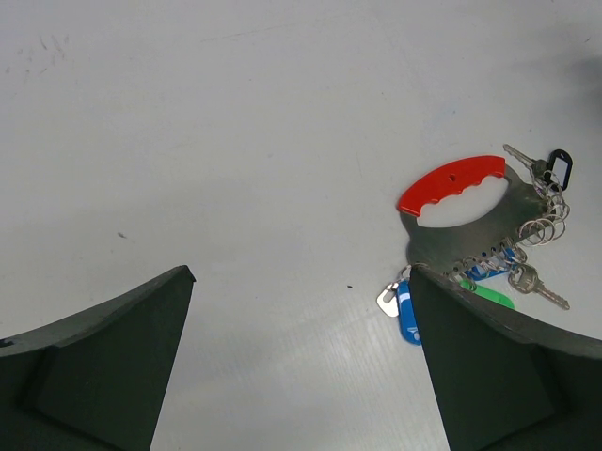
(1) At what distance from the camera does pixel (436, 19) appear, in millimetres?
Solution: About 394 millimetres.
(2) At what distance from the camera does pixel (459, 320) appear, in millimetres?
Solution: About 104 millimetres.
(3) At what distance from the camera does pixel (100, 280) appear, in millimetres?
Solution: About 265 millimetres.
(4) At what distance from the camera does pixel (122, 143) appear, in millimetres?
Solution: About 303 millimetres.
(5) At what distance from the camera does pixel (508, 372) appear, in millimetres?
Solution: About 79 millimetres.
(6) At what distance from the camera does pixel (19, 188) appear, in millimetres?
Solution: About 281 millimetres.
